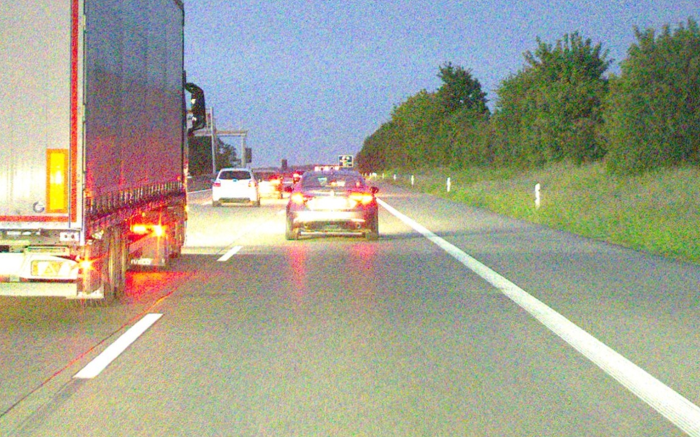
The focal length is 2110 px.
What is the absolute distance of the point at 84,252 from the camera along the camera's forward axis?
17.6m

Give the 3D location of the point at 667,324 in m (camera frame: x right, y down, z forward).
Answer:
(3.00, 0.99, 19.88)

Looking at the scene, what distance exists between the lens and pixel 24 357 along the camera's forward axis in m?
16.4

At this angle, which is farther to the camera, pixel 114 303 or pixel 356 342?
pixel 114 303

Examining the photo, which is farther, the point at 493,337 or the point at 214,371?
the point at 493,337

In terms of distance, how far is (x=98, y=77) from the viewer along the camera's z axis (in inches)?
728

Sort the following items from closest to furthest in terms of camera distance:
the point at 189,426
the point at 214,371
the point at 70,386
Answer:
the point at 189,426
the point at 70,386
the point at 214,371

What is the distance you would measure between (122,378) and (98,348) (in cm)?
241

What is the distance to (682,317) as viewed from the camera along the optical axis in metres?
20.9

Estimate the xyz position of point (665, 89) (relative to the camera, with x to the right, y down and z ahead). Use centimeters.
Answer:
(1018, -415, 6796)

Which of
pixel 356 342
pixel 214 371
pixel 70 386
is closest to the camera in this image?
pixel 70 386

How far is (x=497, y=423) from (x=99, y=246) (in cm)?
820

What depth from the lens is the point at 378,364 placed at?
16087 mm

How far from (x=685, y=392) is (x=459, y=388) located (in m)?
1.52

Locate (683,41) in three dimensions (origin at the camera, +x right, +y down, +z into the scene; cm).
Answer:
(1089, -576, 6887)

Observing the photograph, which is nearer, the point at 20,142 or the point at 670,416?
the point at 670,416

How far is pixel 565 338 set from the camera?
1826 cm

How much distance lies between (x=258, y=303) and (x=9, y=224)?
5.55m

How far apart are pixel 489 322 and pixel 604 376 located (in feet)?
15.9

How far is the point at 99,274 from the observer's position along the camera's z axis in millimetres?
19501

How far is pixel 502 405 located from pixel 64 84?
18.6 feet

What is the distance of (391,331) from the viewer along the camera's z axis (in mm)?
19050

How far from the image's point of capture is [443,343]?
703 inches
